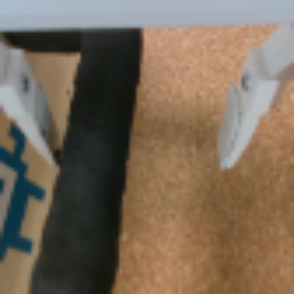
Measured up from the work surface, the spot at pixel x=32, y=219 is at 8.2 cm.
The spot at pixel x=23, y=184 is 9.9 cm above the work surface.
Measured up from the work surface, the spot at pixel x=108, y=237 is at 15.2 cm.
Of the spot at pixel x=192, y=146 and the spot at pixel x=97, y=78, the spot at pixel x=192, y=146 is lower.
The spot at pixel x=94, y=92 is 15.9 cm above the work surface.
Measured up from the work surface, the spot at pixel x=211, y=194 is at 0.0 cm.
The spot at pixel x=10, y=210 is 10.4 cm above the work surface.
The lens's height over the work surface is 28.5 cm.
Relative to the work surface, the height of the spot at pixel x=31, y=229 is 8.1 cm.
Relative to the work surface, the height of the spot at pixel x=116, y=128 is 15.4 cm.
